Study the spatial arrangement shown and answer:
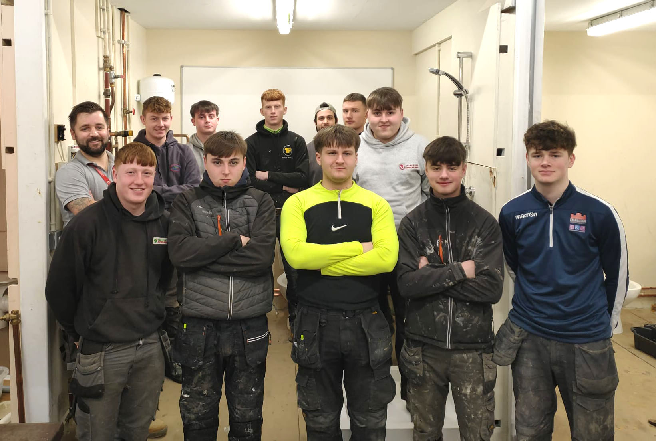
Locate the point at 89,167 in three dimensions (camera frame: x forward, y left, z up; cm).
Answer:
(236, 106, 24)

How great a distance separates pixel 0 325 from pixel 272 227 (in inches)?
55.3

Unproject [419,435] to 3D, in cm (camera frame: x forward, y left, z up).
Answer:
(207, -36, -84)

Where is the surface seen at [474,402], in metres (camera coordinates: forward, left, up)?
(1.97, -0.54, -0.67)

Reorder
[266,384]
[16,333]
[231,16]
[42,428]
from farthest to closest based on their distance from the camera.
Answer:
[231,16] → [266,384] → [16,333] → [42,428]

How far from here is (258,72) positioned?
5.36 m

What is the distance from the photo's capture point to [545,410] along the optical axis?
202cm

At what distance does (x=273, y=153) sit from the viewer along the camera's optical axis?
3209 millimetres

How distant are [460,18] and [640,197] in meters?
2.47

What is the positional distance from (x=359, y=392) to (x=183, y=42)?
4335 millimetres

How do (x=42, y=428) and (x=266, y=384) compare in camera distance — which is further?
(x=266, y=384)

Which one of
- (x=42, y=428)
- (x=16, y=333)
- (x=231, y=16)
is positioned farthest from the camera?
(x=231, y=16)

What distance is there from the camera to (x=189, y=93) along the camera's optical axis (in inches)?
209

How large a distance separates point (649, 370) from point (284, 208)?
2988 mm

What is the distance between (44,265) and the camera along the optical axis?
2.35 metres

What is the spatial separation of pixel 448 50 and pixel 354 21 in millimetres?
1006

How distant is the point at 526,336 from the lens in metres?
2.03

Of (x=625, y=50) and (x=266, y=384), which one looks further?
(x=625, y=50)

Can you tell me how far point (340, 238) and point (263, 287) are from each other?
14.2 inches

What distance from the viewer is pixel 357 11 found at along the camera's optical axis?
4.59 m

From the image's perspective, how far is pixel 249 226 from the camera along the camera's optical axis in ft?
6.88

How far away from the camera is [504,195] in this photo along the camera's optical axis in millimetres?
2498

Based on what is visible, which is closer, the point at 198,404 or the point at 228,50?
the point at 198,404
